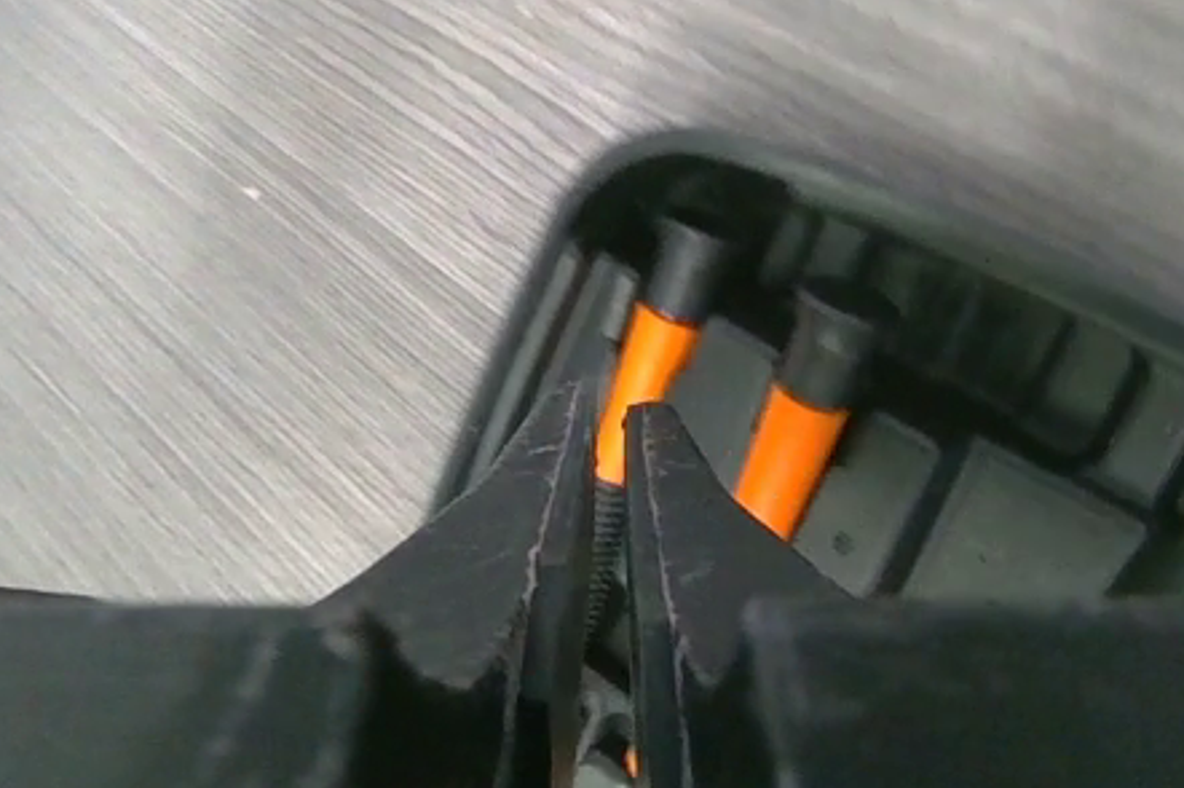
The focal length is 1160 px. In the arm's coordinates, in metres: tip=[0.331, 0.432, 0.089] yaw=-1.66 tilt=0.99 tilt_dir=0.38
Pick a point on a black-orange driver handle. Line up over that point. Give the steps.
Black-orange driver handle: at (695, 250)
Where the gripper would land: (763, 386)
Gap right in the picture ~ -0.010 m
Gap up in the picture ~ 0.021 m
Picture right, in the arm's axes = (cos(yaw), sin(yaw)) = (cos(-1.66), sin(-1.66)) = (-0.089, -0.996)
Picture up, in the arm's axes = (-sin(yaw), cos(yaw)) = (0.996, -0.089)
Move = gap right * picture right + gap up * picture up = -0.010 * (-0.089, -0.996) + 0.021 * (0.996, -0.089) = (0.022, 0.008) m
Goal = tip + move = (0.331, 0.432) + (0.022, 0.008) = (0.353, 0.440) m
Distance to move = sqrt(0.022**2 + 0.008**2) = 0.023 m
Lined up before the move (within 0.02 m)? 0.023 >= 0.02, so no
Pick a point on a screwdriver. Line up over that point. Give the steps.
Screwdriver: at (845, 312)
Where the gripper would land: (763, 386)
Gap right in the picture ~ 0.017 m
Gap up in the picture ~ 0.013 m
Picture right, in the arm's axes = (cos(yaw), sin(yaw)) = (cos(-1.66), sin(-1.66)) = (-0.089, -0.996)
Picture up, in the arm's axes = (-sin(yaw), cos(yaw)) = (0.996, -0.089)
Move = gap right * picture right + gap up * picture up = 0.017 * (-0.089, -0.996) + 0.013 * (0.996, -0.089) = (0.011, -0.018) m
Goal = tip + move = (0.331, 0.432) + (0.011, -0.018) = (0.342, 0.414) m
Distance to move = sqrt(0.011**2 + (-0.018)**2) = 0.021 m
Lined up before the move (within 0.02 m)? 0.021 >= 0.02, so no
